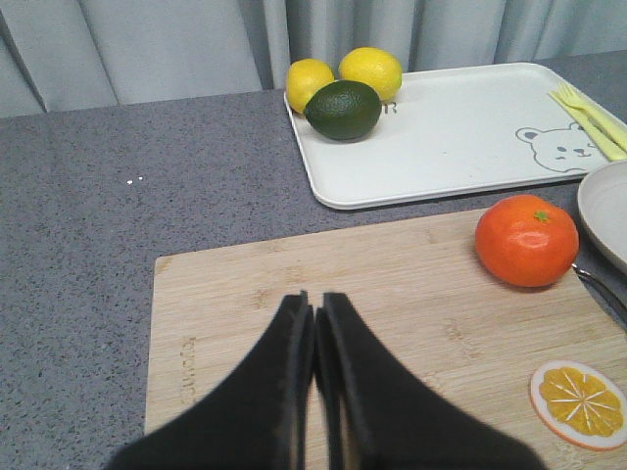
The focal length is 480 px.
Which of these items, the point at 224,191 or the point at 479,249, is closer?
the point at 479,249

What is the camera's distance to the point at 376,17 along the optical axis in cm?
65.5

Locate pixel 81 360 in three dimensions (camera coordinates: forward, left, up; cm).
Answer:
(34.1, 16.4, -10.4)

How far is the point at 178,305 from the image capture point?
35.7cm

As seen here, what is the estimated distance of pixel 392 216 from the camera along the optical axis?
457 millimetres

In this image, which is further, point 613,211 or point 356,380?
point 613,211

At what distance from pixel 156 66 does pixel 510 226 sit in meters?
0.466

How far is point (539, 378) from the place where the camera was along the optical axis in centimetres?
31.0

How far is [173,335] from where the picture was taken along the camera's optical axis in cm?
33.8

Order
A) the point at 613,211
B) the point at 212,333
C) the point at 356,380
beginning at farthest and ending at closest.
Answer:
the point at 613,211 > the point at 212,333 > the point at 356,380

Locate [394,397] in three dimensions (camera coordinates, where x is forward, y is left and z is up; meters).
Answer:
(0.071, -0.012, -0.027)

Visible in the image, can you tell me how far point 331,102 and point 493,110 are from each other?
227mm

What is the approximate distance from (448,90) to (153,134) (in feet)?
1.265

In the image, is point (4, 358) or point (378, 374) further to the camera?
point (4, 358)

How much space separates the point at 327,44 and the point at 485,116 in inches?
9.06

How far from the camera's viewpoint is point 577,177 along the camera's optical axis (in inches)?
19.30

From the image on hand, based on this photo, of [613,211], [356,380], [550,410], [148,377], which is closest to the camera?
[356,380]

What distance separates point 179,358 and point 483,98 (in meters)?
0.502

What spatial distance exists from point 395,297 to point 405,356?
52mm

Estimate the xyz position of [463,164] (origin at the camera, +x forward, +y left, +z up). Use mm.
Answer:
(518, -161, 53)

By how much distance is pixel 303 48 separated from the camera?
66.7cm

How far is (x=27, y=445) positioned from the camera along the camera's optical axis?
297 millimetres

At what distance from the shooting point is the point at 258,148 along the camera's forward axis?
548 mm
